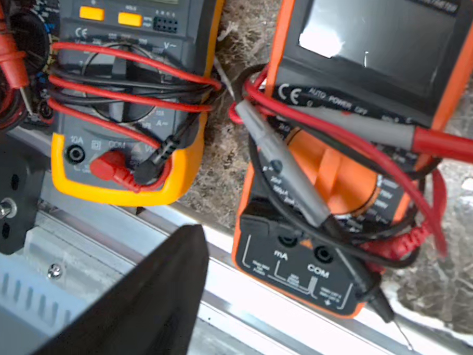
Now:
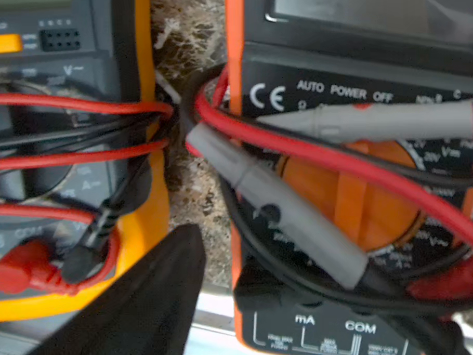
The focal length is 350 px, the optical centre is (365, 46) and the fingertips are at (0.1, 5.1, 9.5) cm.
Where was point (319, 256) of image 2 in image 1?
[300, 203]
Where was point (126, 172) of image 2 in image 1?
[185, 121]
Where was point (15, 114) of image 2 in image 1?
[128, 66]
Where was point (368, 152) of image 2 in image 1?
[348, 139]
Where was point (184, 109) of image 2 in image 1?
[231, 87]
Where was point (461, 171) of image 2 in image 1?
[404, 169]
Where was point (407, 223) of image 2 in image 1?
[362, 201]
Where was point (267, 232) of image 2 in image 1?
[269, 181]
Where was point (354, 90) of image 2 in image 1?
[344, 102]
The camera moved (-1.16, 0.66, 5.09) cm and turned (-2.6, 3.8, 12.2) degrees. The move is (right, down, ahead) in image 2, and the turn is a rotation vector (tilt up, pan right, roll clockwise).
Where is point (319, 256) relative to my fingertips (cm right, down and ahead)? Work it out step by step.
Same point in image 1: (300, 203)
Lens distortion: small
Corrected for the turn = (300, 203) rotated by (2.6, -3.8, -12.2) degrees = (310, 198)
Disparity in y = 198 − 256 = -58 px
Pixels from centre = 198 − 46 = 152 px
Depth = (focal length × move down − pixels from centre × move ahead) ÷ disparity = (350 × 0.66 − 152 × 5.09) ÷ (-58) = (231 − 773.68) ÷ (-58) = -542.68 ÷ (-58) = 9.4 cm
Right of the camera ≈ -1.2 cm
Down from the camera ≈ 5.3 cm
Offset = (right, down, depth) − fingertips = (-1.2, 5.3, 9.4) − (0.1, 5.1, 9.5) = (-1.3, 0.2, -0.1) cm
If I closed now, would that point be between the fingertips? yes
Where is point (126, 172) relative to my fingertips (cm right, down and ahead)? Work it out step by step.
Same point in image 1: (185, 121)
Lens distortion: small
Corrected for the turn = (185, 121) rotated by (2.6, -3.8, -12.2) degrees = (176, 147)
Disparity in x = 176 − 126 = 50 px
Pixels from centre = 176 − 365 = -189 px
Depth = (focal length × move right − pixels from centre × move ahead) ÷ disparity = (350 × (-1.16) − (-189) × 5.09) ÷ 50 = (-406 − (-962.01)) ÷ 50 = 556.01 ÷ 50 = 11.1 cm
Right of the camera ≈ -7.6 cm
Down from the camera ≈ 3.7 cm
Offset = (right, down, depth) − fingertips = (-7.6, 3.7, 11.1) − (0.1, 5.1, 9.5) = (-7.7, -1.4, 1.6) cm
If I closed now, would that point be between the fingertips? no
